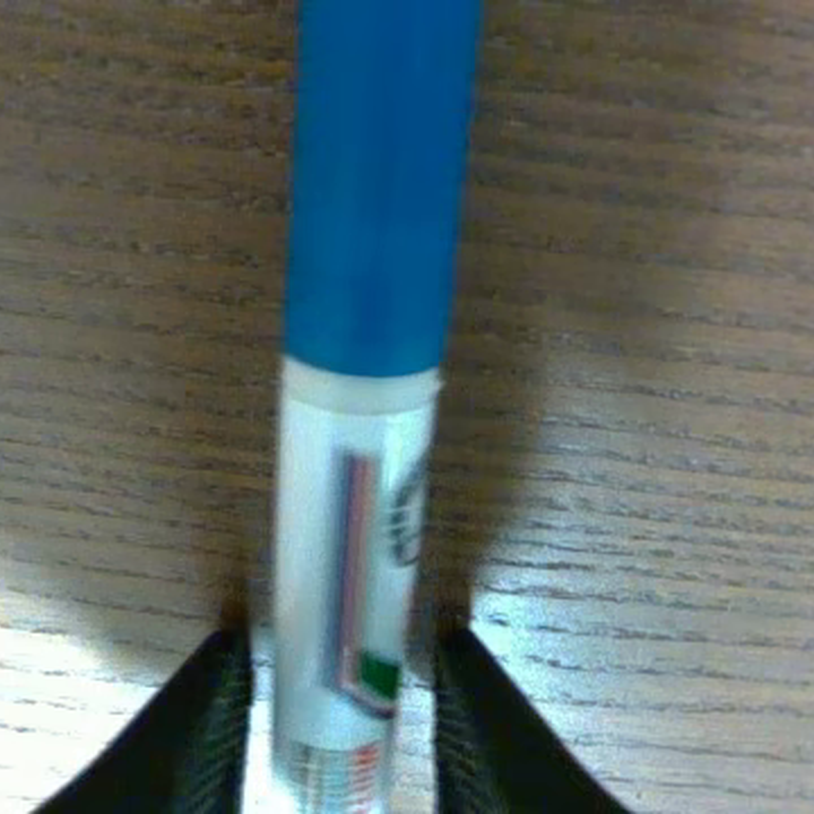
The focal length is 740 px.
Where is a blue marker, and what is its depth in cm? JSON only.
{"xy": [387, 48], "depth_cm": 5.3}
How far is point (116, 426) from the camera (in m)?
0.09
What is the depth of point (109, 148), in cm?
7.3
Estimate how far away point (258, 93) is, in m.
0.07
